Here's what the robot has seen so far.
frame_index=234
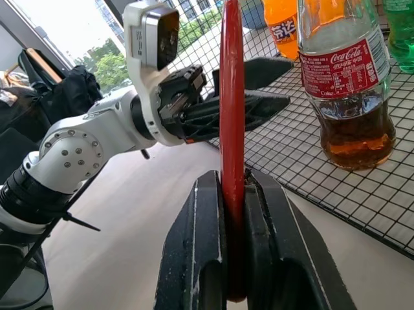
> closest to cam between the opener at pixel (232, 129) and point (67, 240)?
The opener at pixel (232, 129).
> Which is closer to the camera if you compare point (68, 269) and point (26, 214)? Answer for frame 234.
Point (26, 214).
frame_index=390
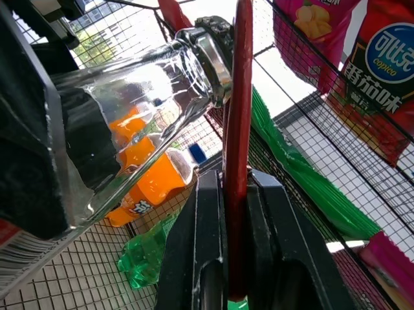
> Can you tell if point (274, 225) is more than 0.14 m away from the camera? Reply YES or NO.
NO.
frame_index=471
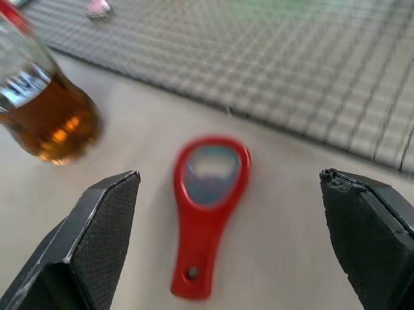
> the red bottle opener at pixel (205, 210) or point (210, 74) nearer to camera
The red bottle opener at pixel (205, 210).
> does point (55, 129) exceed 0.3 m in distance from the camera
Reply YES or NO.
NO.
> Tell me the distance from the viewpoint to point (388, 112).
About 0.150 m.
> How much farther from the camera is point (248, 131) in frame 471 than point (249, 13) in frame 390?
0.084 m.
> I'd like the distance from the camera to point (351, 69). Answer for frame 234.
About 0.169 m.
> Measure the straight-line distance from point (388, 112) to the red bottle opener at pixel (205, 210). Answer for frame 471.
About 0.122 m.
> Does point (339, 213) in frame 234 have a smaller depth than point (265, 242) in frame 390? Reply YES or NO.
NO.
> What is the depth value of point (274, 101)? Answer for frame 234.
About 0.187 m.
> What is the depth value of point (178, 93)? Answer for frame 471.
About 0.193 m.
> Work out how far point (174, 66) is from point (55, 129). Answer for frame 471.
About 0.103 m.
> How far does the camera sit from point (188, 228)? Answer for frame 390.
About 0.066 m.
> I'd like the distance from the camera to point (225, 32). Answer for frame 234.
About 0.078 m.
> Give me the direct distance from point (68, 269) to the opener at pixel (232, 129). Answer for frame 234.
About 0.331 m.
